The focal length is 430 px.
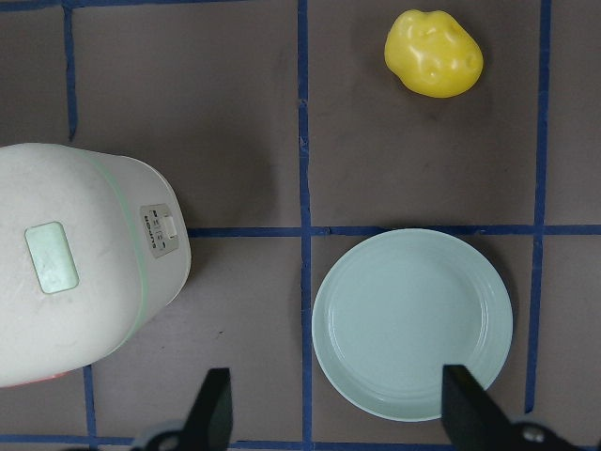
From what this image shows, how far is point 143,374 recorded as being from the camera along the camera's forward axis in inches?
19.22

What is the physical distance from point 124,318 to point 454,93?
345mm

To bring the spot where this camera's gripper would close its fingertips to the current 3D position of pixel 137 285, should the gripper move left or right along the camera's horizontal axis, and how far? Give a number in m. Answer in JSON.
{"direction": "left", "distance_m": 0.131}

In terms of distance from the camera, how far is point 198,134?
457mm

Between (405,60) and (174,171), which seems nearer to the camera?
(405,60)

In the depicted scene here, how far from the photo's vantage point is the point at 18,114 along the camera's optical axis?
0.465 m

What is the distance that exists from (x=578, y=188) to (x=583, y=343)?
0.165 meters

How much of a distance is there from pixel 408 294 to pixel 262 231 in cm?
16.8

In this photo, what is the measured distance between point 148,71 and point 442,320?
0.404m

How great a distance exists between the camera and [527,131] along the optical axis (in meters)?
0.439

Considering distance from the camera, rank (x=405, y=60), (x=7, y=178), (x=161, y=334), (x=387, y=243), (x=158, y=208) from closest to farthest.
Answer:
(x=7, y=178) → (x=158, y=208) → (x=405, y=60) → (x=387, y=243) → (x=161, y=334)

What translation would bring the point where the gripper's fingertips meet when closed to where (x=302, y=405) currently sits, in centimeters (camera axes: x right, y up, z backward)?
(-1.4, -14.3, -32.3)

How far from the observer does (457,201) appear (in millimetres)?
450

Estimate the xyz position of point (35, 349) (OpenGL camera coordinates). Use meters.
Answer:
(-0.183, -0.086, -0.292)

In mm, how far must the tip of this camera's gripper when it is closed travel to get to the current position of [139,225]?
223

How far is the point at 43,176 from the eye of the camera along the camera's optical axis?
0.281 metres

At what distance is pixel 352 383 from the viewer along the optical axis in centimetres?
46.4

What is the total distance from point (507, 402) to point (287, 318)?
0.838ft

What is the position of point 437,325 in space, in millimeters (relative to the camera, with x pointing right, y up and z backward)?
(138, -109, -458)

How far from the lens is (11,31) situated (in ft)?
1.498

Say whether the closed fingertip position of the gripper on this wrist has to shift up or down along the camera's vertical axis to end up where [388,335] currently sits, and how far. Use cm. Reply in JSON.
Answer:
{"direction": "down", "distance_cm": 6.1}

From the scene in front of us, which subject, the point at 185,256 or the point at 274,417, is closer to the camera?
the point at 185,256

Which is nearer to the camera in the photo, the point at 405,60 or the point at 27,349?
the point at 27,349

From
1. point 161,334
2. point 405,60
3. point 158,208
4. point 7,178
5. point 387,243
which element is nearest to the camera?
point 7,178

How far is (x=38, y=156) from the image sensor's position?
28.5cm

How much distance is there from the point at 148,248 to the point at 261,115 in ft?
0.631

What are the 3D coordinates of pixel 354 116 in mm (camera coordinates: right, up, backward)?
(50, 110, -447)
